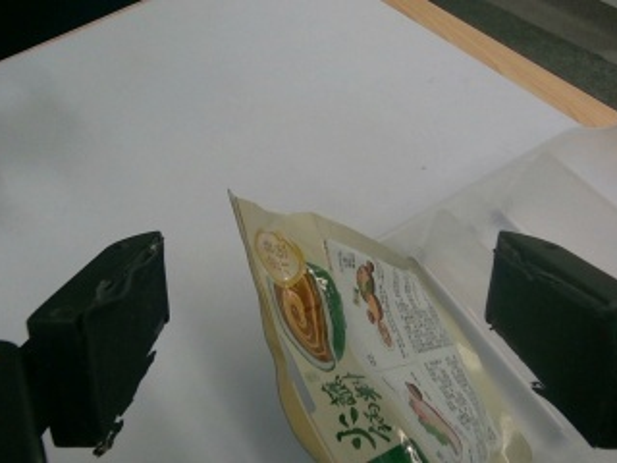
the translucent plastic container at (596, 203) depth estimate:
242 mm
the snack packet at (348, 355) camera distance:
152 mm
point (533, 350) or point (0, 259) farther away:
Point (0, 259)
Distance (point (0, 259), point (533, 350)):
341 mm
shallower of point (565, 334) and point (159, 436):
Point (565, 334)
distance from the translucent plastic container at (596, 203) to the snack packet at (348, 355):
185 mm
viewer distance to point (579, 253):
269 mm
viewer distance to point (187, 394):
246 mm
